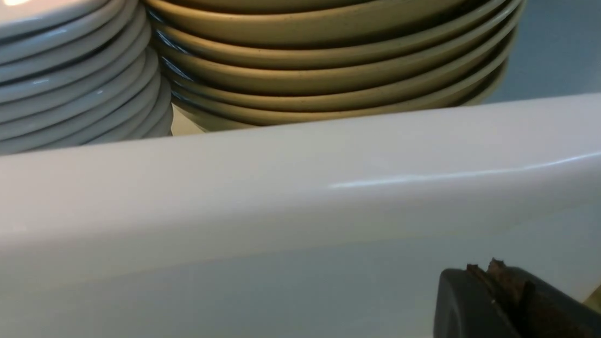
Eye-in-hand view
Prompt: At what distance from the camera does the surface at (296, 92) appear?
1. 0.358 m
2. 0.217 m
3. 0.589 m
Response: 2

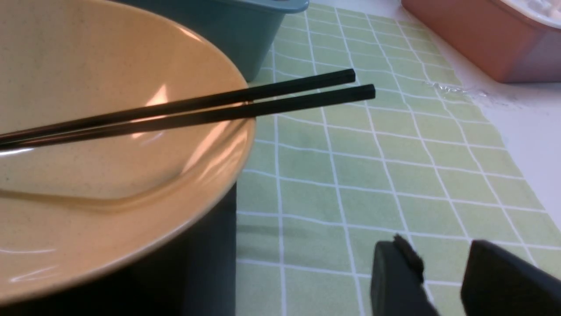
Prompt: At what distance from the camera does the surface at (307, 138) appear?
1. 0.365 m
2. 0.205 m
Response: 1

